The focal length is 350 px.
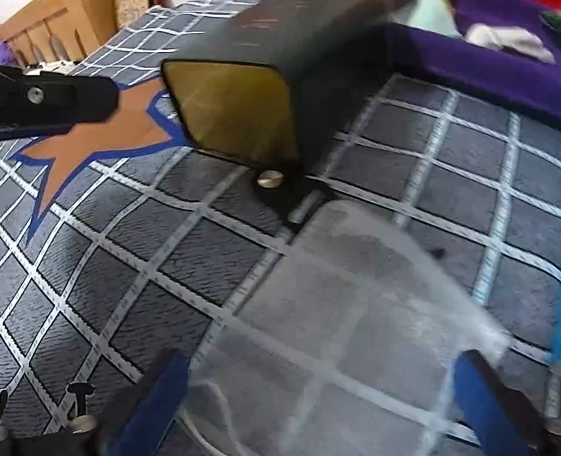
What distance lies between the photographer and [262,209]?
0.16m

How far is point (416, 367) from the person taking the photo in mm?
105

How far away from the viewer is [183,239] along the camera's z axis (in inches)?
6.13

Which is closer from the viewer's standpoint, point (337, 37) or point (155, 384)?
point (155, 384)

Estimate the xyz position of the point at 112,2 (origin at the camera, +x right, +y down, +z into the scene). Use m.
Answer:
(-0.450, -0.584, 0.686)

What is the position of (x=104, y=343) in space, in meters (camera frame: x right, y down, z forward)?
(-0.077, 0.047, 0.130)

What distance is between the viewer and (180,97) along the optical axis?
0.547ft

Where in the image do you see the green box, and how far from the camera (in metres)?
[281, 64], 0.123 metres

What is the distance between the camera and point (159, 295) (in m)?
0.14

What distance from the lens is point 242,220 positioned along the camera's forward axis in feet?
0.52

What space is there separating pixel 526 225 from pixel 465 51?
0.377ft

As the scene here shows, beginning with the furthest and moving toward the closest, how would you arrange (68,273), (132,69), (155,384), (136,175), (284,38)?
(132,69) > (136,175) > (68,273) > (284,38) > (155,384)

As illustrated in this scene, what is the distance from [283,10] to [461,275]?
15.8 centimetres

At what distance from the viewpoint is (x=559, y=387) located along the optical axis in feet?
0.28

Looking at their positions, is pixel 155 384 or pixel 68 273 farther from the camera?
pixel 68 273

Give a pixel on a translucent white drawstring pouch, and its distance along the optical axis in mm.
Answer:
(343, 325), 120 mm

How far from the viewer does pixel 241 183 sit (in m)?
0.17

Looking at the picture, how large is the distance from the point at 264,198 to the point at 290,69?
6.1 cm

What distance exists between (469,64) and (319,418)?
0.21 m
